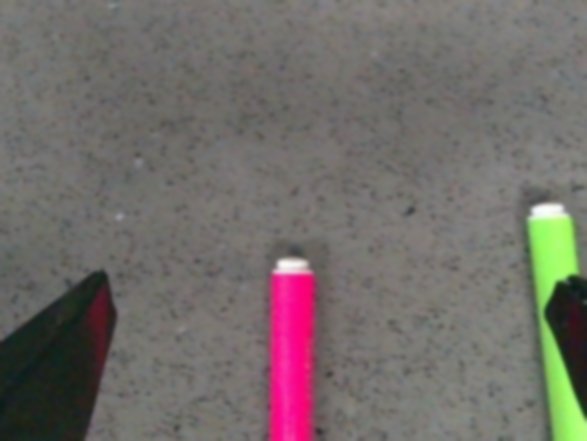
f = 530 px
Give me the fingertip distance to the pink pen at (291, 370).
About 10.3 centimeters
